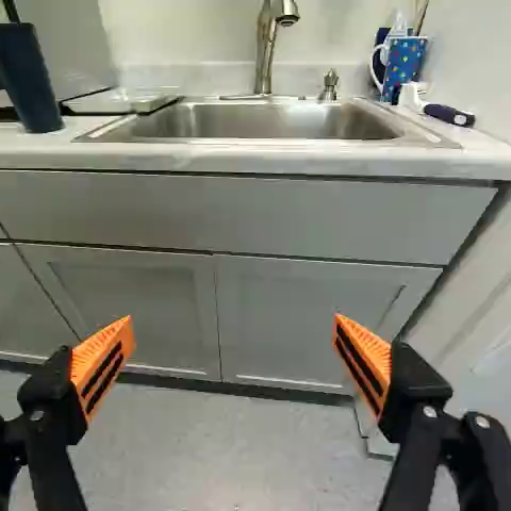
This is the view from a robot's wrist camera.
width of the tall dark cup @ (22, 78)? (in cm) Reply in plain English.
A grasp on the tall dark cup @ (22, 78) requires a jaw opening of about 7.6 centimeters.

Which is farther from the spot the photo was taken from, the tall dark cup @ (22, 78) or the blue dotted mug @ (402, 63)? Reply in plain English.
Given the tall dark cup @ (22, 78) and the blue dotted mug @ (402, 63), the farther one from the lens is the blue dotted mug.

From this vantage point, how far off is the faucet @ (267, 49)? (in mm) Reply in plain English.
Relative to the camera, the faucet @ (267, 49) sits at a depth of 612 millimeters.

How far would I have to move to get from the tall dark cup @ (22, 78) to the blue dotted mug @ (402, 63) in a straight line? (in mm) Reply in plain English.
A string stretched from the tall dark cup @ (22, 78) to the blue dotted mug @ (402, 63) would measure 793 millimeters.

